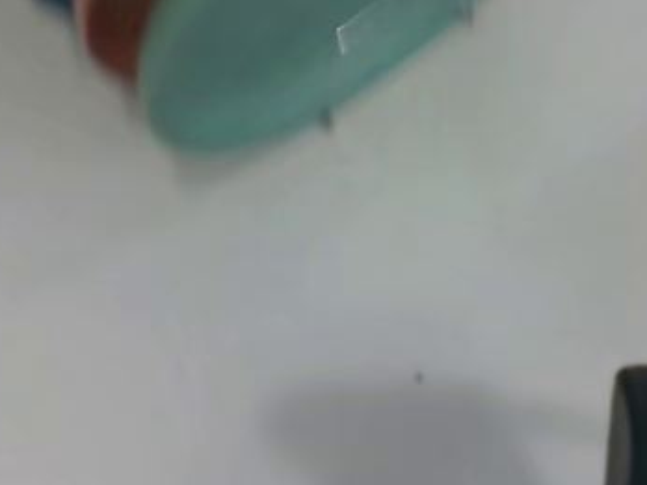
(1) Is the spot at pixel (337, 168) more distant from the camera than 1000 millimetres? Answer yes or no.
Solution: No
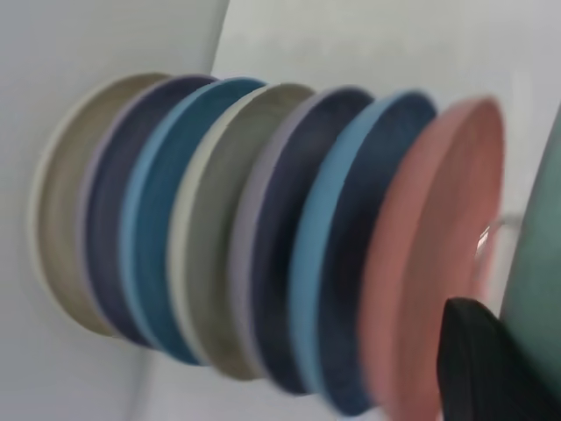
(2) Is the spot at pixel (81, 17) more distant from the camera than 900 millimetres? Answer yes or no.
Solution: No
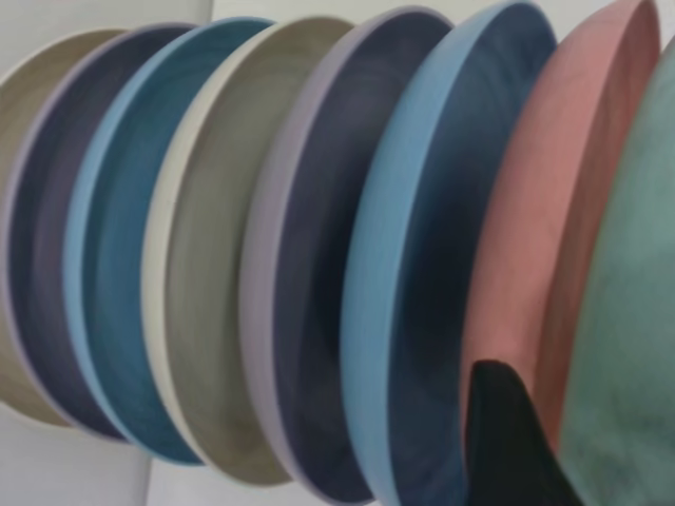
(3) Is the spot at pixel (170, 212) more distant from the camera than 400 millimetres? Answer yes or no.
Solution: No
